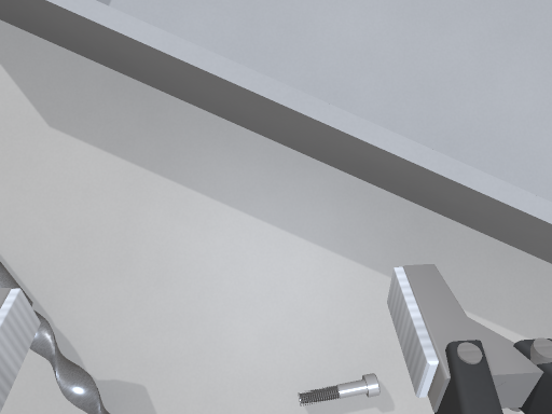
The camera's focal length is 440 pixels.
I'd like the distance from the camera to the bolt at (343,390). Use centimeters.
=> 12.7 cm
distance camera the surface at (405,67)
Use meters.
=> 0.139 m
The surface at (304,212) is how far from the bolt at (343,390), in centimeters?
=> 5.3 cm
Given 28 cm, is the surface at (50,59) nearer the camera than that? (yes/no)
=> Yes
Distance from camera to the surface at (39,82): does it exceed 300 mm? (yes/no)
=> No
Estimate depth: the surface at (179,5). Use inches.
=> 5.4 in
